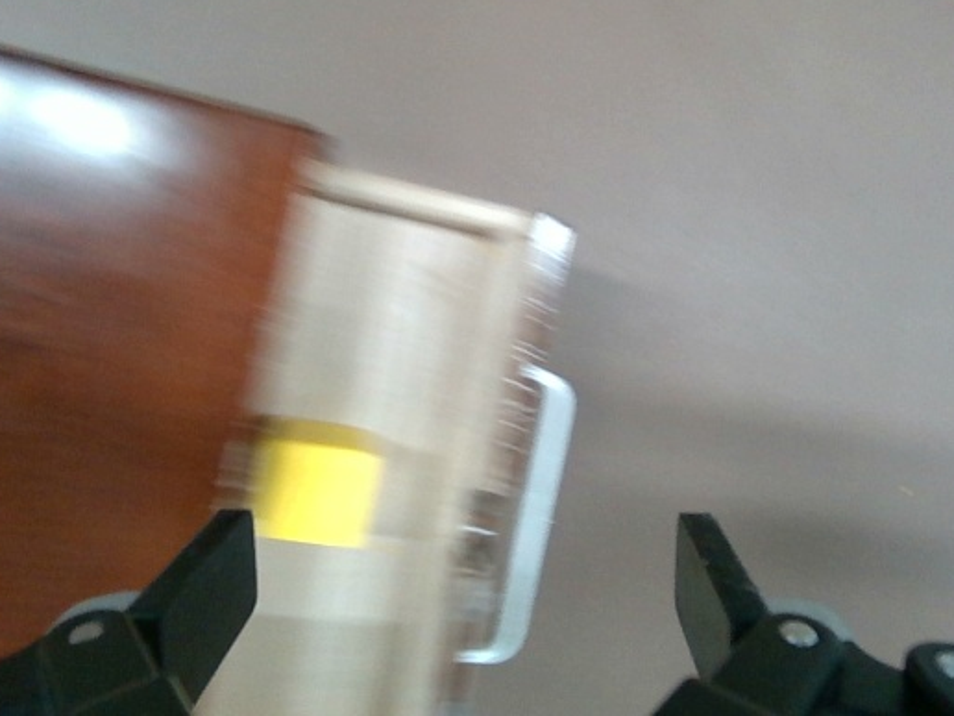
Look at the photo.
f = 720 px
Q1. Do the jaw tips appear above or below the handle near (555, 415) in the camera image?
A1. below

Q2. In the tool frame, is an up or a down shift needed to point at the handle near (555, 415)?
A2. down

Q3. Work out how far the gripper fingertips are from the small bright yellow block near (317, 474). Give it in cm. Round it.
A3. 23 centimetres

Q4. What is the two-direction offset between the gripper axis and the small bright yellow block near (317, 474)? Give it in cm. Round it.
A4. 9 centimetres to the left and 6 centimetres down

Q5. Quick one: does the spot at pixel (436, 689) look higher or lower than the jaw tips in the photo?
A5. lower

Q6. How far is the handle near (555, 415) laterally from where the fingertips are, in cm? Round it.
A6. 4 centimetres to the right

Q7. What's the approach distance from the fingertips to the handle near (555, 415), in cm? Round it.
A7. 38 centimetres

